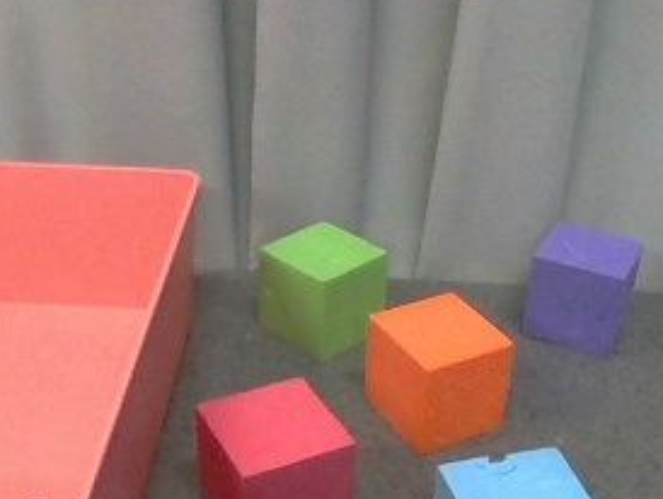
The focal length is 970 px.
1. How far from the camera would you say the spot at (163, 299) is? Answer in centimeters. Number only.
51.9
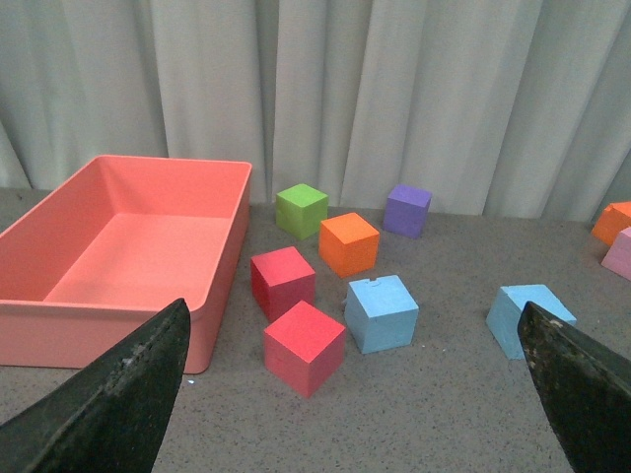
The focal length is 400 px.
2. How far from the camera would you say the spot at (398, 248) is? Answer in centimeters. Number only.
62.5
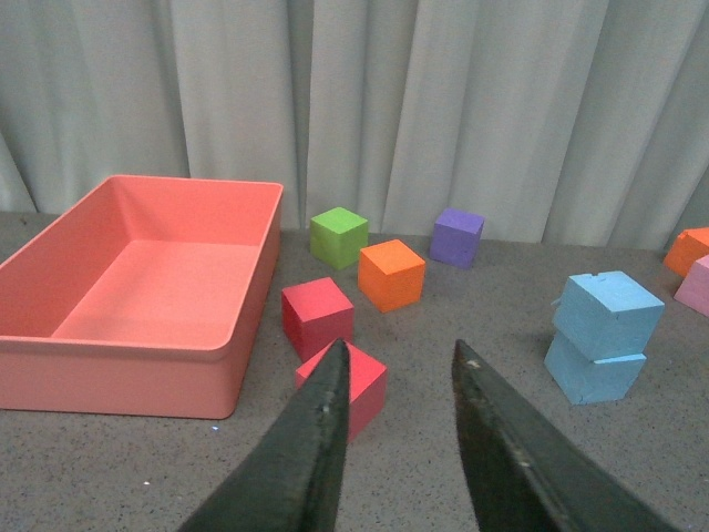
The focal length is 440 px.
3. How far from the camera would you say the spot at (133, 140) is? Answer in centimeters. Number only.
64.9
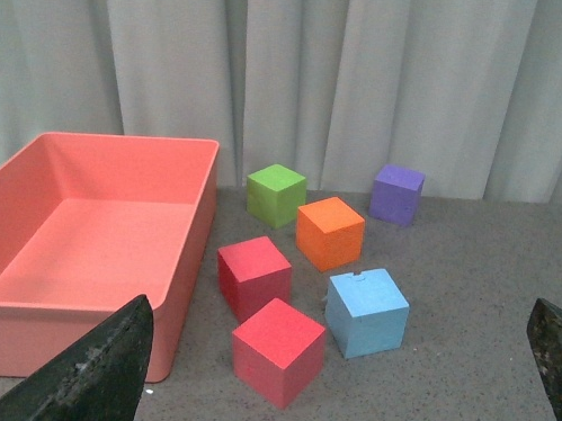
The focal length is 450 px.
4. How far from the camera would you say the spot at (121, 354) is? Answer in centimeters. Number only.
8.3
